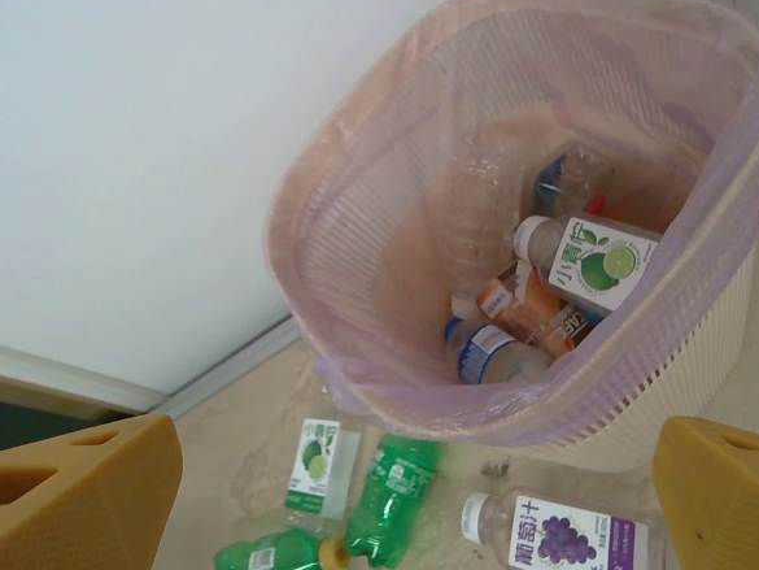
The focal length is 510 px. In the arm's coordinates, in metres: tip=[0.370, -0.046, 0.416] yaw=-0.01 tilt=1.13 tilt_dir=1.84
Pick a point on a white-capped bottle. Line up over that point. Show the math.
White-capped bottle: pixel (589, 257)
Going straight down, the gripper lands at: (687, 555)
Gap right in the image ~ 0.001 m
Gap up in the image ~ 0.175 m
Image right, in the arm's axes = (cos(yaw), sin(yaw)) = (cos(-0.01), sin(-0.01)) = (1.000, -0.010)
Image up, in the arm's axes = (-sin(yaw), cos(yaw)) = (0.010, 1.000)
Move = gap right * image right + gap up * image up = 0.001 * (1.000, -0.010) + 0.175 * (0.010, 1.000) = (0.003, 0.175) m
New position = tip + move = (0.370, -0.046) + (0.003, 0.175) = (0.373, 0.129) m
Distance to move = sqrt(0.003**2 + 0.175**2) = 0.175 m
Lined up to begin with (within 0.02 m)? 0.175 >= 0.02, so no
